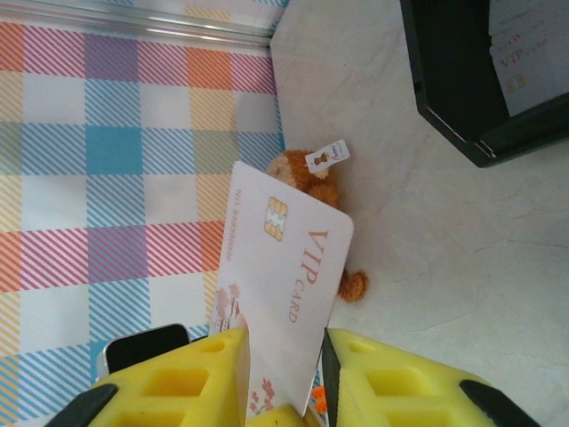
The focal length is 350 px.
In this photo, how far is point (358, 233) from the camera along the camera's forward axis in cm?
44.4

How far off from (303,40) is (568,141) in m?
0.437

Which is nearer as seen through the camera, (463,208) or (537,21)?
(537,21)

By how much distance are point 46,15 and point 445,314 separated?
73.8 centimetres

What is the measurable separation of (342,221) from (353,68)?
16.00 inches

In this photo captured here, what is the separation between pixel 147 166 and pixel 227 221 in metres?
0.526

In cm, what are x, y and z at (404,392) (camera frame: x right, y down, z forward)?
(2.5, 3.6, 7.0)

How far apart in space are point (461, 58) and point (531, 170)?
94 mm

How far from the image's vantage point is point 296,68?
59.1cm

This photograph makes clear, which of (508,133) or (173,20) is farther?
(173,20)

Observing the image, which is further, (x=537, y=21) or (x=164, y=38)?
(x=164, y=38)

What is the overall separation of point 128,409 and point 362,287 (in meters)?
0.398

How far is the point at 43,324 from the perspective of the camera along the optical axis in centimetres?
49.8

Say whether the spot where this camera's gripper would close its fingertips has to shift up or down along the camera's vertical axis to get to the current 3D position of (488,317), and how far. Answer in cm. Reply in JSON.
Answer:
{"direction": "down", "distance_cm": 4.8}

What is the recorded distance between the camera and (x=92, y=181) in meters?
0.562

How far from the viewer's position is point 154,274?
0.567m

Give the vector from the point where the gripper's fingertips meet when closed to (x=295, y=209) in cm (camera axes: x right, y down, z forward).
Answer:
(0.3, -3.7, 0.5)

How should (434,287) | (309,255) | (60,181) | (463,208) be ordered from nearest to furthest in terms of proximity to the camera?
1. (309,255)
2. (463,208)
3. (434,287)
4. (60,181)

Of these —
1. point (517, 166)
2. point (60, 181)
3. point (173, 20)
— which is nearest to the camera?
point (517, 166)

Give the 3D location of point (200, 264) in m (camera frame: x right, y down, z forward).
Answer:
(-0.137, 0.085, 0.598)

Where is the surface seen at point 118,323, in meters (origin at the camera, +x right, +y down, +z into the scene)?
(-0.248, 0.167, 0.533)

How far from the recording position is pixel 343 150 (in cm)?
44.4

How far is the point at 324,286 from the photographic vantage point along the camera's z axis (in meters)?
0.091

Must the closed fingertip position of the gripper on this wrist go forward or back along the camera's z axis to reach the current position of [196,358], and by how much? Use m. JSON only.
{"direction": "back", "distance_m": 0.020}

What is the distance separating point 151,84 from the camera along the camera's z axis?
63.5 centimetres

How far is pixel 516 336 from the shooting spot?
0.261 meters

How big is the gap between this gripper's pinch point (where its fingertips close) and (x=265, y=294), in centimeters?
2.1
